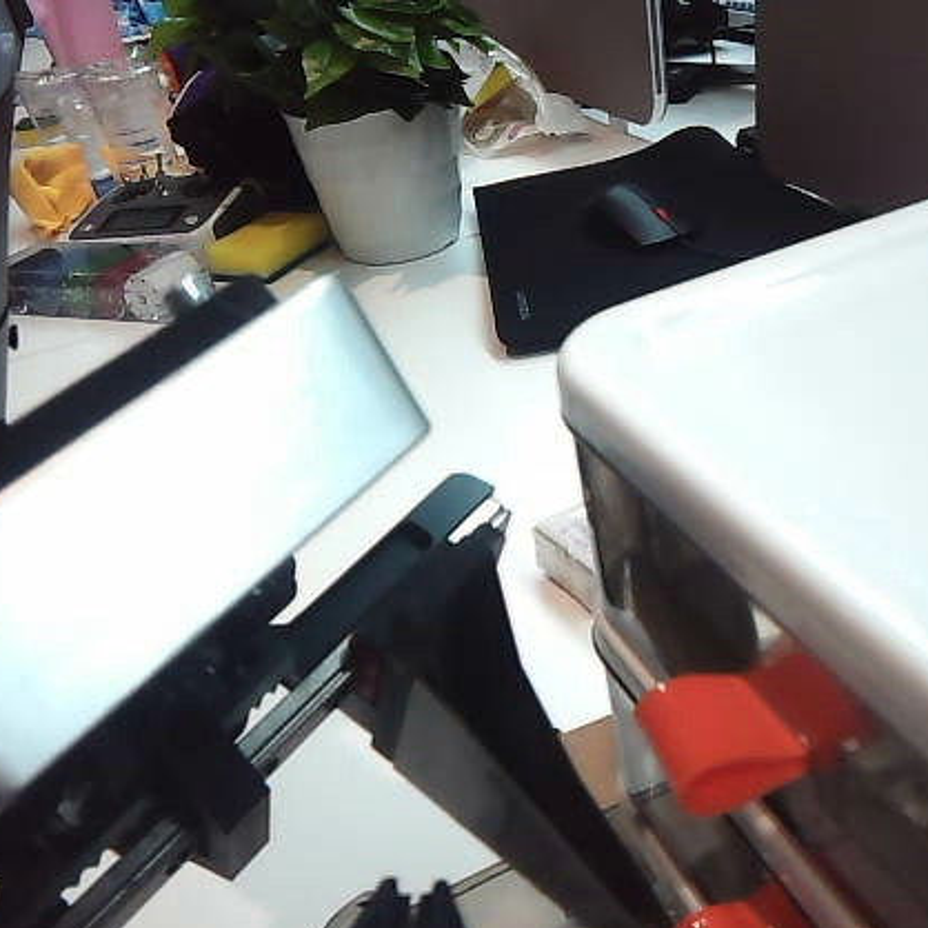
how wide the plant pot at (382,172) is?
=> 128 mm
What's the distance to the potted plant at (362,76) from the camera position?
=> 824 mm
